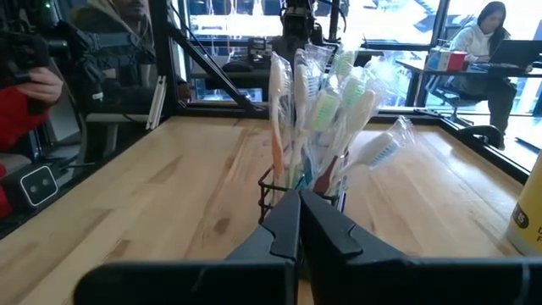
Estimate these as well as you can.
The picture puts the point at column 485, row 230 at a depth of 32.7 cm.
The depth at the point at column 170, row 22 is 65.0 cm.
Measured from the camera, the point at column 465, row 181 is 43.4 cm away.
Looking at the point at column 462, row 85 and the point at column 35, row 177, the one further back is the point at column 462, row 85.
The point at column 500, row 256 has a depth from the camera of 29.1 cm.
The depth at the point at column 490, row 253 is 29.2 cm.
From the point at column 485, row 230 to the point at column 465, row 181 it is 12.6 cm.
